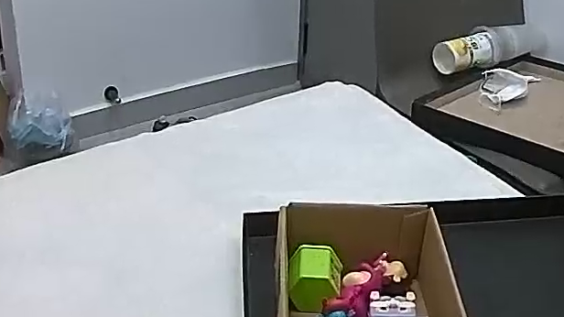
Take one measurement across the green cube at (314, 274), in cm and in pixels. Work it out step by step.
Actual span ≈ 6.9 cm
Edges: (312, 314), (316, 245)
Span in pixels = √((316 - 312)² + (314 - 245)²) = 69 px
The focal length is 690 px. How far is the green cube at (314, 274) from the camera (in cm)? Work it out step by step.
Distance from the camera = focal length · actual span / span in pixels = 690 · 6.9 / 69 = 69.0 cm
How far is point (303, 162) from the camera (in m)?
0.945
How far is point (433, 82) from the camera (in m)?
1.301
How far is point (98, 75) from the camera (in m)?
1.819
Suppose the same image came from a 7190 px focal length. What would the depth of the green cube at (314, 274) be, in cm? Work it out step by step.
Distance from the camera = focal length · actual span / span in pixels = 7190 · 6.9 / 69 = 719.0 cm
